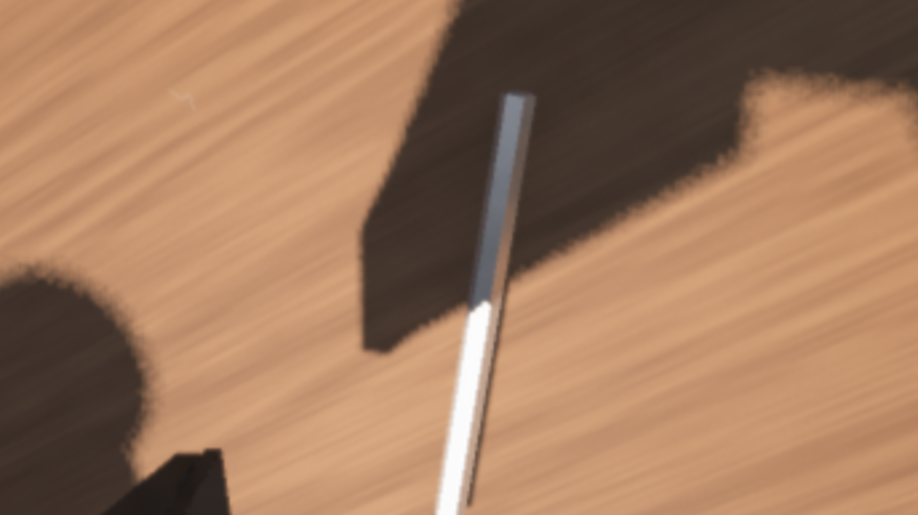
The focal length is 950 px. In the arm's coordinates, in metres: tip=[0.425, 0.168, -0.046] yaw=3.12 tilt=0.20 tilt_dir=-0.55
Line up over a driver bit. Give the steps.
Driver bit: at (484, 300)
Going straight down, the gripper lands at: (609, 414)
Offset right in the picture ≈ -0.015 m
Offset up in the picture ≈ 0.016 m
Picture right, in the arm's axes = (cos(yaw), sin(yaw)) = (cos(3.12), sin(3.12)) = (-1.000, 0.022)
Picture up, in the arm's axes = (-sin(yaw), cos(yaw)) = (-0.022, -1.000)
Move = offset right × picture right + offset up × picture up = -0.015 × (-1.000, 0.022) + 0.016 × (-0.022, -1.000) = (0.015, -0.016) m
New position = tip + move = (0.425, 0.168) + (0.015, -0.016) = (0.440, 0.152) m
Distance to move = √(0.015² + (-0.016)²) = 0.022 m
Already lined up (within 0.02 m)? 0.022 ≥ 0.02, so no
